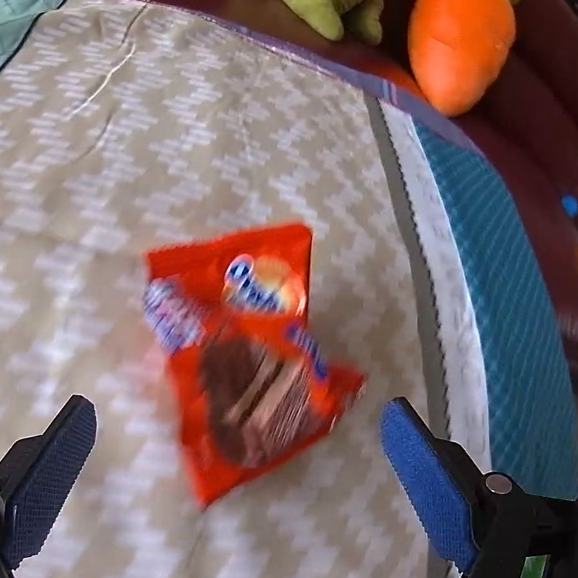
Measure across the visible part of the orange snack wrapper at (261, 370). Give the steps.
Physical span ≈ 8.3 cm
Edge pixels: (226, 236), (285, 460)
Span in the image = √((285 - 226)² + (460 - 236)²) = 232 px
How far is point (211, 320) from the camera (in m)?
0.116
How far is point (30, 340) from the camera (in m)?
0.131
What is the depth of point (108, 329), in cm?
14.5
